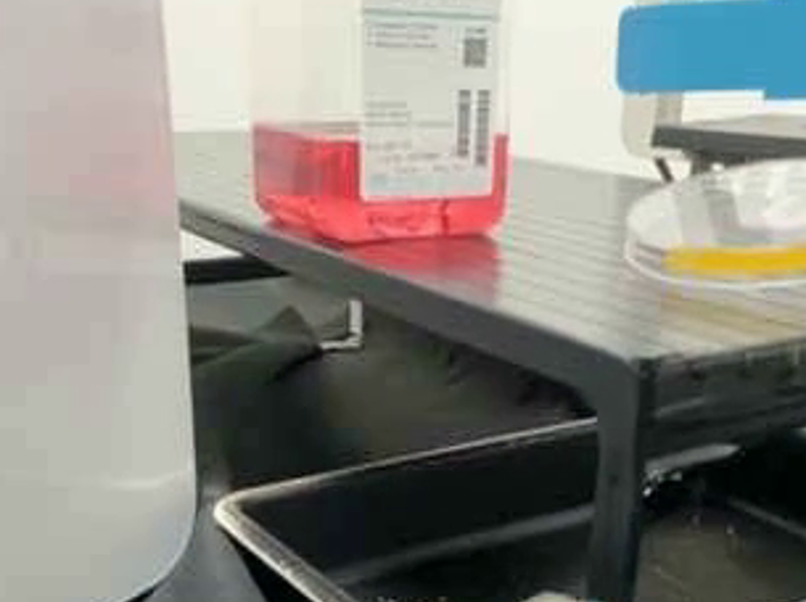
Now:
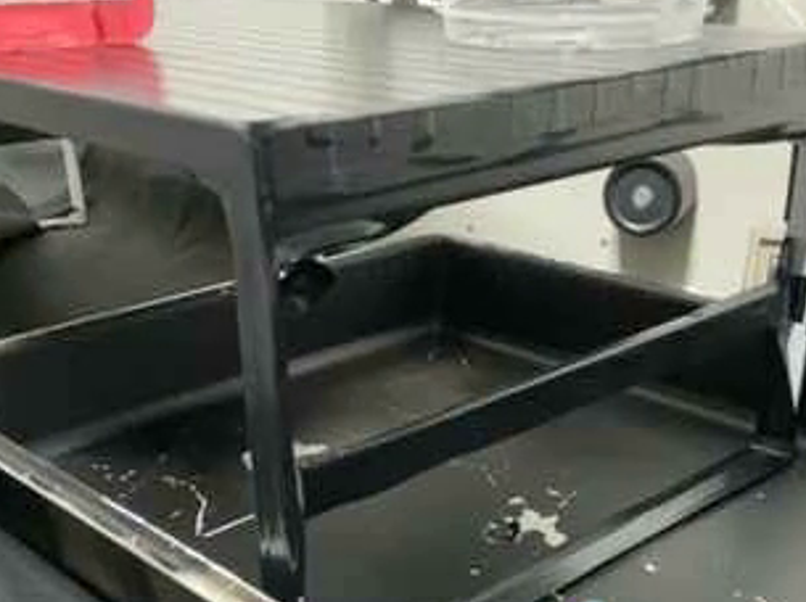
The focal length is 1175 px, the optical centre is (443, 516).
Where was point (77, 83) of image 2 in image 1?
[456, 286]
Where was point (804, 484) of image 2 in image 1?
out of view
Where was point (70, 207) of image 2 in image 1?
[348, 332]
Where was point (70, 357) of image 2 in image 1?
[370, 497]
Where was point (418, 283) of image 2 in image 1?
hidden
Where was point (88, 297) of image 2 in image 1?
[367, 424]
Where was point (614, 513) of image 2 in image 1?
out of view
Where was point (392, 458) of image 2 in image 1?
out of view
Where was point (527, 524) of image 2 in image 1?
out of view
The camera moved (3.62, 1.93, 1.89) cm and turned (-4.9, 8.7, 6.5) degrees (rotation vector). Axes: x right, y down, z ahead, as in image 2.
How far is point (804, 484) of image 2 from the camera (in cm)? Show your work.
Same point in image 1: out of view, so can't triangulate
Estimated depth ~ 42.0 cm
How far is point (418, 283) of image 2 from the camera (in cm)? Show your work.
Same point in image 1: hidden, so can't triangulate
Estimated depth ~ 55.4 cm
